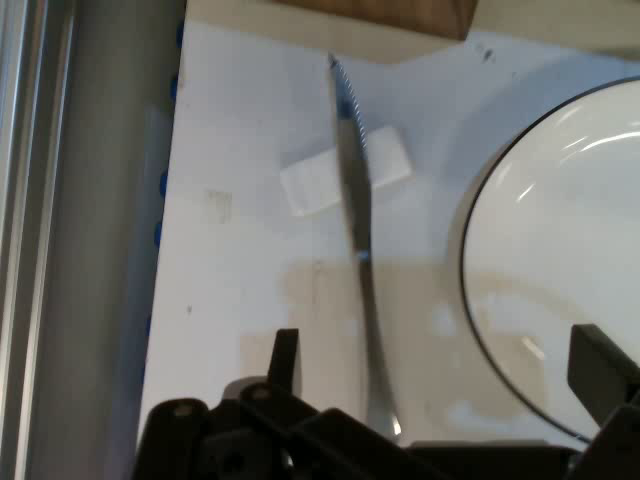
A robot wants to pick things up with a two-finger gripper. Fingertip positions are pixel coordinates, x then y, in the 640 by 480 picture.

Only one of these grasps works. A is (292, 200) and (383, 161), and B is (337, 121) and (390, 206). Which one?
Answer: B

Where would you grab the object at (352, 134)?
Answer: [[281, 204], [417, 140]]

